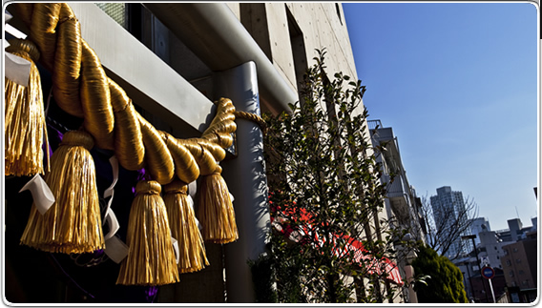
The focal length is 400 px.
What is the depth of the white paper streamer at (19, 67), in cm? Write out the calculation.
Edges: (5, 51), (27, 86)
Actual span ≈ 14.5 cm
Span in the image = sqrt((27 - 5)^2 + (86 - 51)^2) = 41 px
Distance from the camera = focal length * actual span / span in the image = 400 * 14.5 / 41 = 141.5 cm
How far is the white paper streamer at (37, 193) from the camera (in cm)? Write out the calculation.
Edges: (27, 181), (51, 206)
Actual span ≈ 12.4 cm
Span in the image = sqrt((51 - 27)^2 + (206 - 181)^2) = 35 px
Distance from the camera = focal length * actual span / span in the image = 400 * 12.4 / 35 = 141.7 cm
